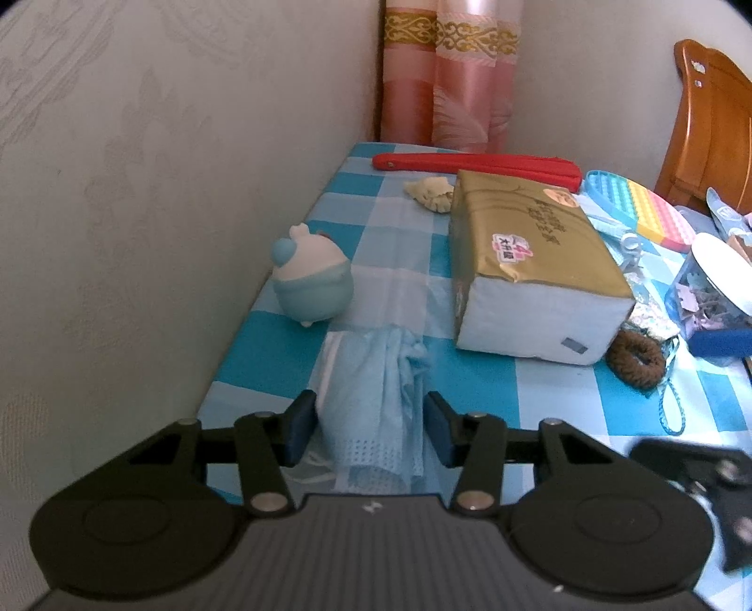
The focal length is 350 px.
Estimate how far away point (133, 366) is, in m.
0.113
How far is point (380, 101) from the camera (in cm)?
56.6
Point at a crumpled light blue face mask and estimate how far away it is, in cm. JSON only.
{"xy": [376, 400], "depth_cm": 12.6}
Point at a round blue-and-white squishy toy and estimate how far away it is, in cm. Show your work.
Location: (310, 287)
Endpoints: (289, 230), (332, 319)
Size in the image = sqrt((332 - 289)^2 + (319 - 230)^2) = 99 px
True size: about 5.6 cm
Distance from the camera = focal length * true size / size in the image = 350 * 5.6 / 99 = 19.8 cm
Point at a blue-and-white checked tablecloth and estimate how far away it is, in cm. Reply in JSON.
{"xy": [470, 376], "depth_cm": 18.3}
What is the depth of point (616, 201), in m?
0.363
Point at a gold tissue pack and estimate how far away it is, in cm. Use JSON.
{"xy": [531, 263], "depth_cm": 15.6}
